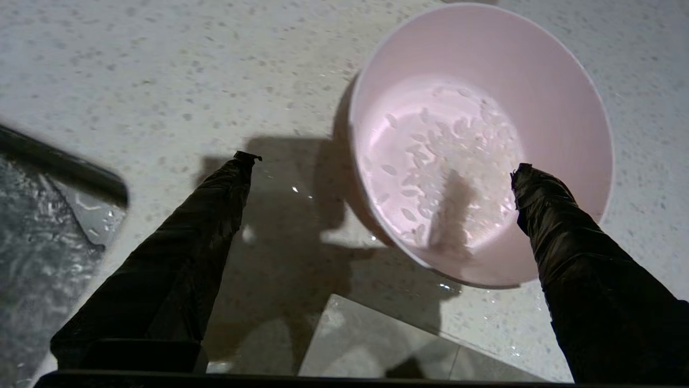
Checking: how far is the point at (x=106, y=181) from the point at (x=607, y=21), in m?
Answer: Close to 0.343 meters.
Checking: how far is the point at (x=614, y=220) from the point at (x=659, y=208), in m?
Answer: Close to 0.040 meters.
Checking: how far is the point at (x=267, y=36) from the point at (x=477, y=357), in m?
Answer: Close to 0.210 meters.
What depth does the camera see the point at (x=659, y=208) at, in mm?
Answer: 239 millimeters or so.
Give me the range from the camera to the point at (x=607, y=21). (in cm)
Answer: About 25.6 centimeters.
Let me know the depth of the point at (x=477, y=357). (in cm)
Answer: 18.7 centimeters or so.
